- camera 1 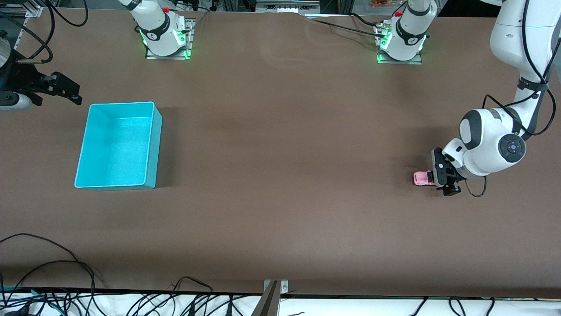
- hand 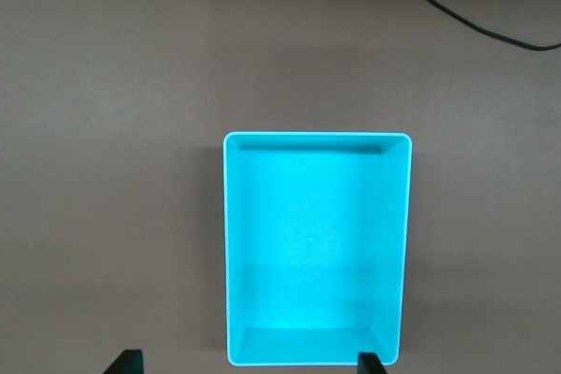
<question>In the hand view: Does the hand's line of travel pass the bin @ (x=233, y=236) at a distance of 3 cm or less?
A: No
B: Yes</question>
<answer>A</answer>
